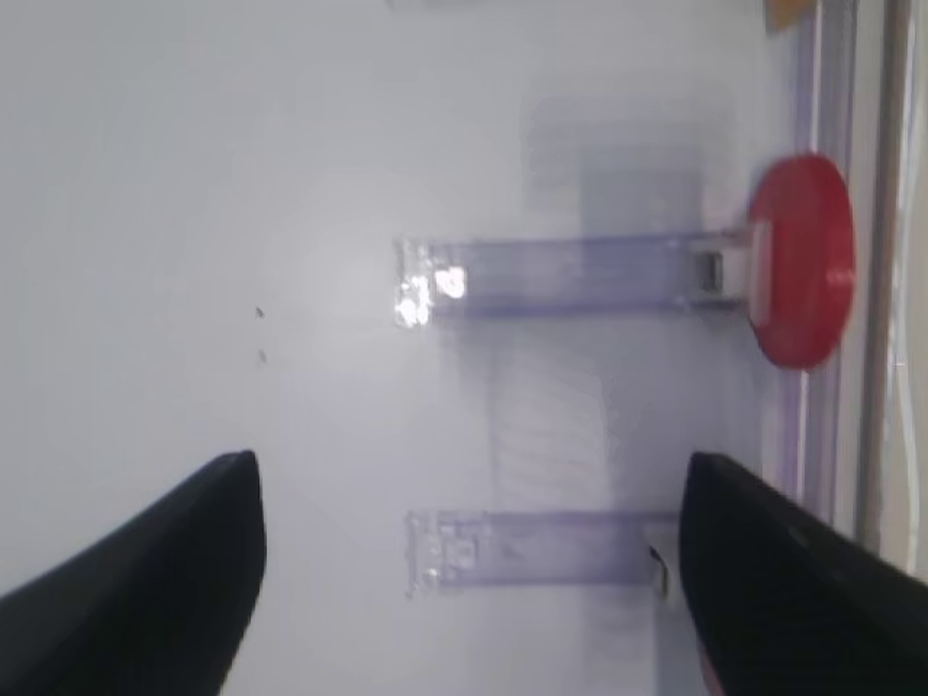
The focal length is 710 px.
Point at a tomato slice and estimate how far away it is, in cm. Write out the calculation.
Pixel: (801, 258)
Edge pixels: (802, 152), (802, 369)
Apparent size = 369 - 152 = 217 px
Real size ≈ 7.7 cm
Depth = focal length × real size / apparent size = 710 × 7.7 / 217 = 25.2 cm
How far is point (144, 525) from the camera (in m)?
0.091
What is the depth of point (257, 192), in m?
0.315
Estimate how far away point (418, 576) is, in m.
0.333
